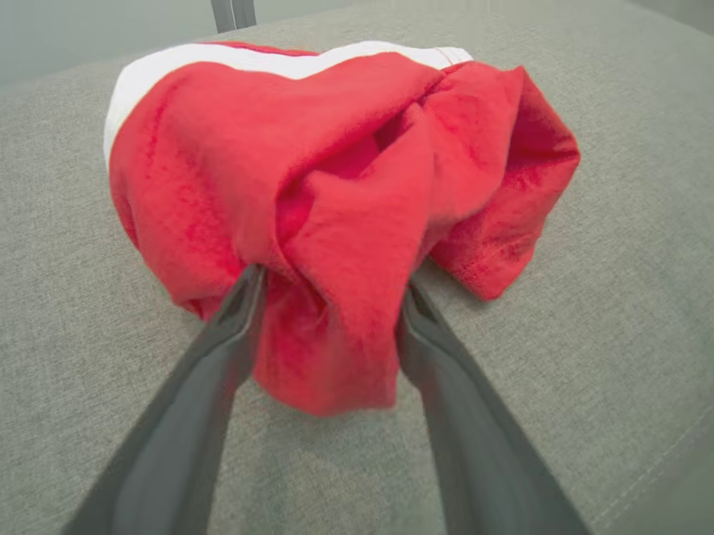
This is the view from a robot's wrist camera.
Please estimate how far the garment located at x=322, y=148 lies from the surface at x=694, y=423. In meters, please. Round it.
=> Approximately 0.22 meters.
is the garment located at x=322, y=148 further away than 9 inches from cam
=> No
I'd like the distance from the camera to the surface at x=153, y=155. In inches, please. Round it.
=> Maybe 5 inches.
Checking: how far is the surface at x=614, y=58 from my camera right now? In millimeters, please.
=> I'd say 350 millimeters.
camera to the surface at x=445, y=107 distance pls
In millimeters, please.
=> It's about 147 millimeters away.
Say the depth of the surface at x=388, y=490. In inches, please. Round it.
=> Maybe 6 inches.
